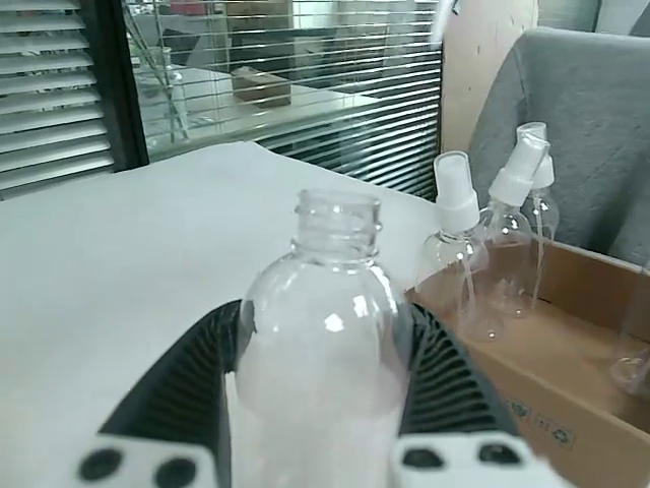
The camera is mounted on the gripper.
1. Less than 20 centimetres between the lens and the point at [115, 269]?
no
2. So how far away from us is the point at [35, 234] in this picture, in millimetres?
Depth: 503 millimetres.
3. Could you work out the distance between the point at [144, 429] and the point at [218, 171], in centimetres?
The distance is about 61.5 centimetres.
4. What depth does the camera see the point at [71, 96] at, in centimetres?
It's about 67.0 centimetres away.
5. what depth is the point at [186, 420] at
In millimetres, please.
I'd say 84 millimetres.
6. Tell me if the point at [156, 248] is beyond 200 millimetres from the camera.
yes
